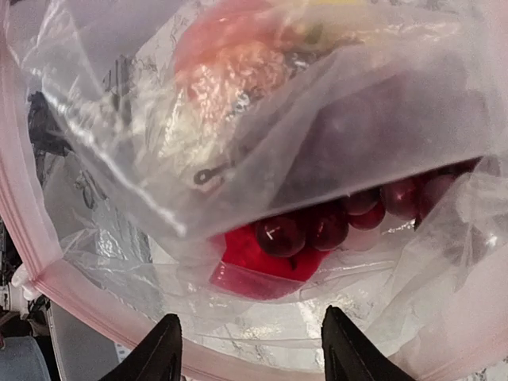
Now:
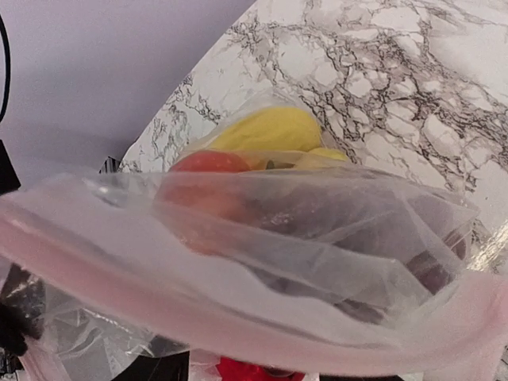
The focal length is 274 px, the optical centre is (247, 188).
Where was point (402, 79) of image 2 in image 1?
out of view
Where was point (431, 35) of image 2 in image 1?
out of view
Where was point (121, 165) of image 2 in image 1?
[134, 61]
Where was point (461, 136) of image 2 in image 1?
out of view
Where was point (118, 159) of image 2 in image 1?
[130, 57]
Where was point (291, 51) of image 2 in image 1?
out of view
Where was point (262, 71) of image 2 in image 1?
out of view
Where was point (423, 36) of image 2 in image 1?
out of view
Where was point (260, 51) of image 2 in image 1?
out of view
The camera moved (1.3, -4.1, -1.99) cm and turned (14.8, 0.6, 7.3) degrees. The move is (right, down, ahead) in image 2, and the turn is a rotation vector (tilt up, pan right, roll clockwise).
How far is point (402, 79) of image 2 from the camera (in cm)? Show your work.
In image 1: out of view, so can't triangulate
Depth by eye ≈ 20.0 cm
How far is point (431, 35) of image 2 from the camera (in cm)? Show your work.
In image 1: out of view, so can't triangulate
Depth by eye ≈ 18.9 cm
